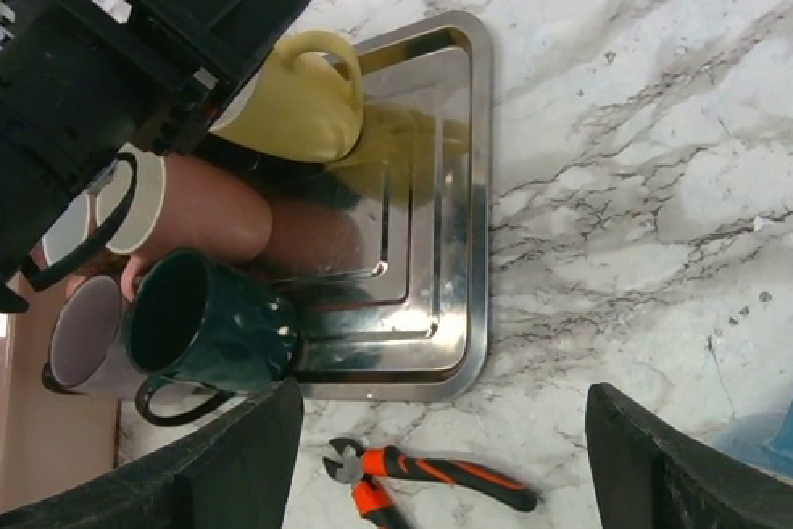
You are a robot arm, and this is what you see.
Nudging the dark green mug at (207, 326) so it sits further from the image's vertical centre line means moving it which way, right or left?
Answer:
left
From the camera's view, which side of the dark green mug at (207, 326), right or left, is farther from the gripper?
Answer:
left
